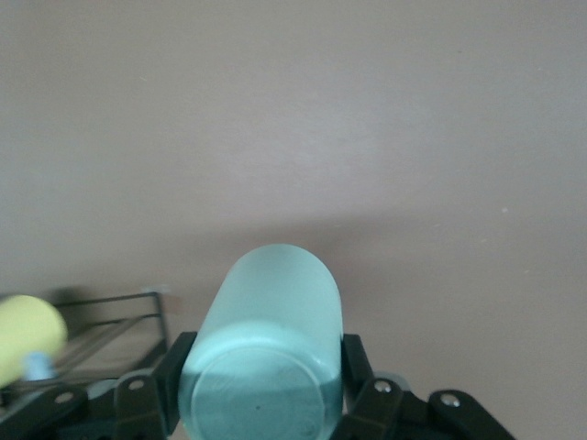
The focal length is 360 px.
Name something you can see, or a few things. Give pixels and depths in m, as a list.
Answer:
- cup (271, 313): 0.128 m

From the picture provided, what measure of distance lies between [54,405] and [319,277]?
0.118 meters

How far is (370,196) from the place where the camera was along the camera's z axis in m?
0.418

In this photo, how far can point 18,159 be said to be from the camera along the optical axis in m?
0.429

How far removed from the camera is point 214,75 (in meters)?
0.409

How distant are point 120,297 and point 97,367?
99 mm

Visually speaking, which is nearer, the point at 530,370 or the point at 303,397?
the point at 303,397

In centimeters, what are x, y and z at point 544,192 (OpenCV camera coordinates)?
(28.9, -3.3, 40.9)

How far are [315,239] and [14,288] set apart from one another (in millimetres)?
388

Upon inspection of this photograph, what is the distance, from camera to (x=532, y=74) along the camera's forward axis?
0.395 m

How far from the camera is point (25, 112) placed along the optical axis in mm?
422

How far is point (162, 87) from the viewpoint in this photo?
412 millimetres

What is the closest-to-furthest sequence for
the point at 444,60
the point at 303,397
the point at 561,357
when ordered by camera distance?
the point at 303,397
the point at 444,60
the point at 561,357

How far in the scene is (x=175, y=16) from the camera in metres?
0.403

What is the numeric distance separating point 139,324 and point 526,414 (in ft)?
1.629

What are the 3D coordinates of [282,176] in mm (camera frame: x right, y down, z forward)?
(-16, -53, 419)

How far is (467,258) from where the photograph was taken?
42.1cm

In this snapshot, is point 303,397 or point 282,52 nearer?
point 303,397
